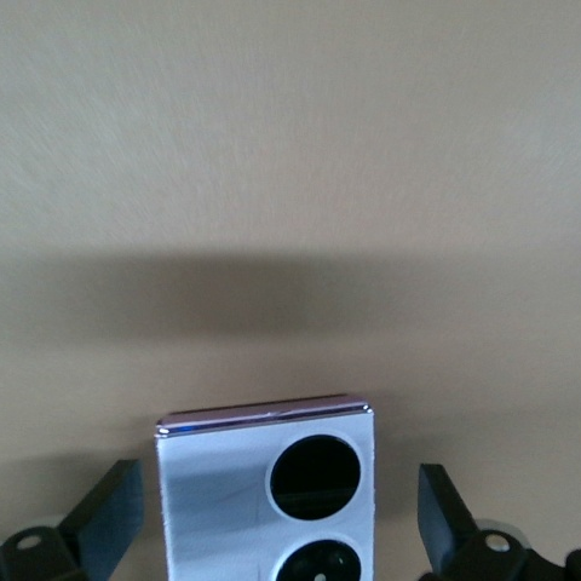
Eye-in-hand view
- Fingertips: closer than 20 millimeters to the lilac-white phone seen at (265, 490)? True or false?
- true
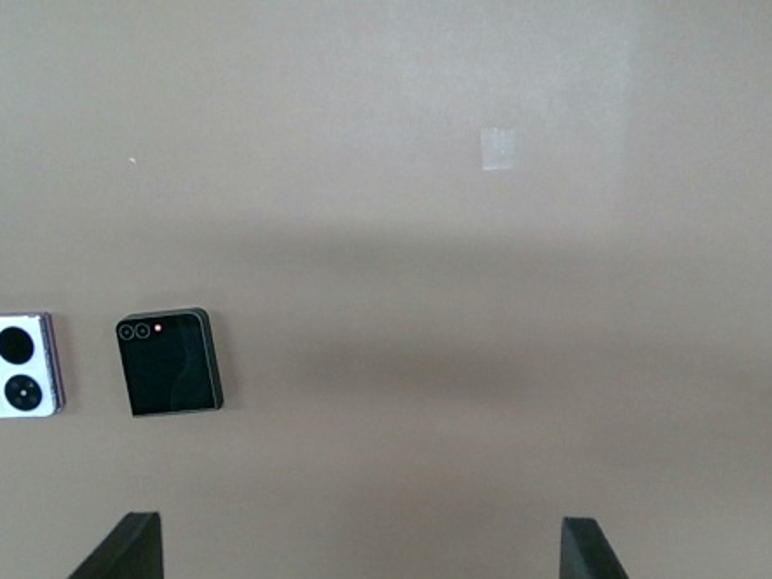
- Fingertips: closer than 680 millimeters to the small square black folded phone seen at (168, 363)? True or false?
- true
